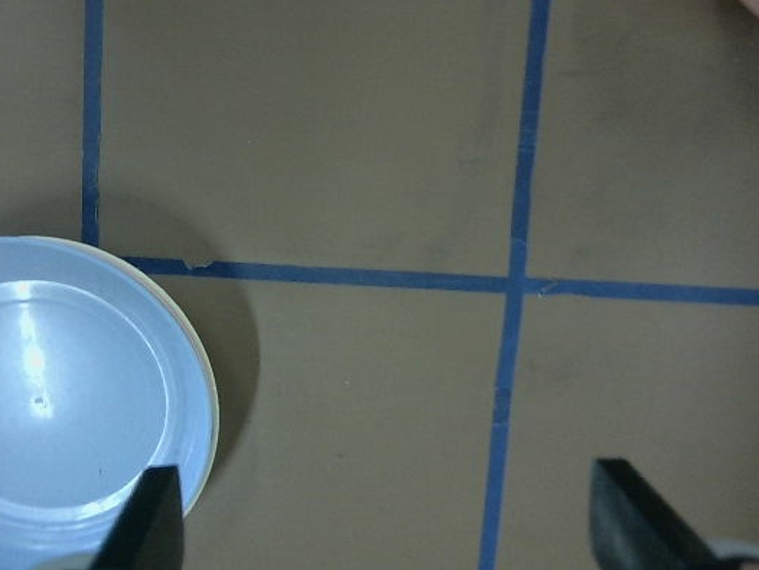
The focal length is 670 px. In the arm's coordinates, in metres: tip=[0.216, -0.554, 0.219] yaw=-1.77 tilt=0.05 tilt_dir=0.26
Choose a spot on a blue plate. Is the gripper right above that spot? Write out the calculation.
Blue plate: pixel (38, 373)
Where the gripper would land: (363, 309)
Offset right in the image ≈ -0.190 m
Offset up in the image ≈ -0.033 m
Image right, in the arm's axes = (cos(yaw), sin(yaw)) = (cos(-1.77), sin(-1.77)) = (-0.198, -0.980)
Image up, in the arm's axes = (-sin(yaw), cos(yaw)) = (0.980, -0.198)
Move = offset right × image right + offset up × image up = -0.190 × (-0.198, -0.980) + (-0.033) × (0.980, -0.198) = (0.005, 0.193) m
Goal = tip + move = (0.216, -0.554) + (0.005, 0.193) = (0.221, -0.361) m
Distance to move = √(0.005² + 0.193²) = 0.193 m
Lined up (within 0.02 m)? 0.193 ≥ 0.02, so no
